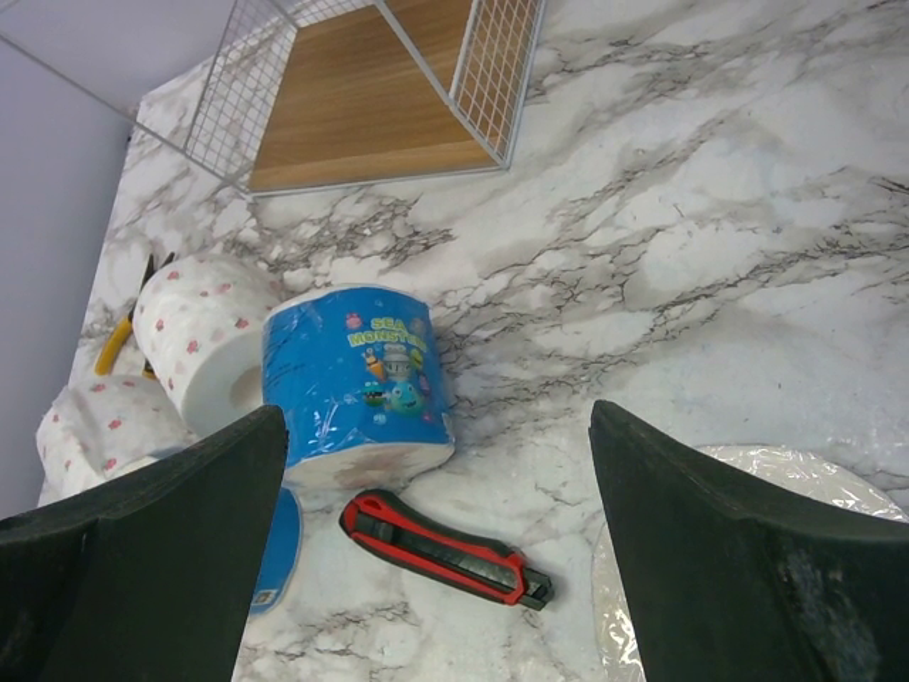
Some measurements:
**Question:** Which way is the blue roll at 351,368 from the fingertips, left or right, and how far, in centimeters? Digits only. Count right as positive.
**Answer:** -5.2

**Question:** Please say distance from gripper finger tip until the red knife at 475,564. [centimeters] Digits only.
**Answer:** 21.5

**Question:** Robot, how far forward along the gripper's axis is the blue roll at 351,368 from your fingertips, in centimeters? Digits only.
**Answer:** 10.9

